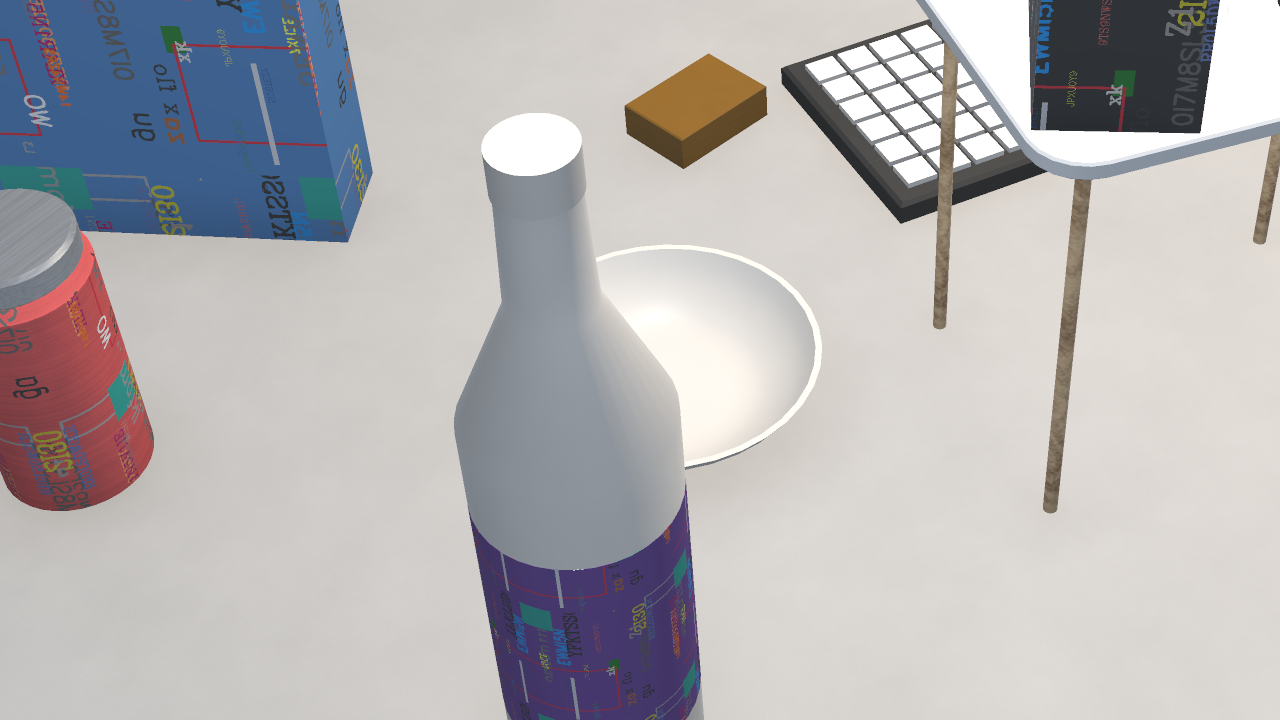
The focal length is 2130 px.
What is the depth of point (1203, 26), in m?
0.738
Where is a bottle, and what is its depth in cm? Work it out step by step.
Location: (573, 463)
Edge pixels: (454, 429), (679, 411)
Span in pixels = sqrt((679 - 454)^2 + (429 - 411)^2) = 226 px
Real span ≈ 7.5 cm
Depth = focal length * real span / span in pixels = 2130 * 7.5 / 226 = 70.7 cm
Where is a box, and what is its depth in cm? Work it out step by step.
Location: (696, 110)
Edge pixels: (644, 143), (747, 76)
Span in pixels = sqrt((747 - 644)^2 + (143 - 76)^2) = 123 px
Real span ≈ 6.5 cm
Depth = focal length * real span / span in pixels = 2130 * 6.5 / 123 = 112.6 cm
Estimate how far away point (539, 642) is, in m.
0.745
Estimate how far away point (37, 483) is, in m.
0.932
